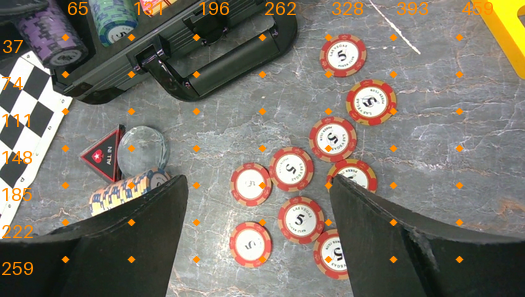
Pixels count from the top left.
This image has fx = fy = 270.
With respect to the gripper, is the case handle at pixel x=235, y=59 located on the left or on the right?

Left

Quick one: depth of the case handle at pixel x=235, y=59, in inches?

About 9.6 in

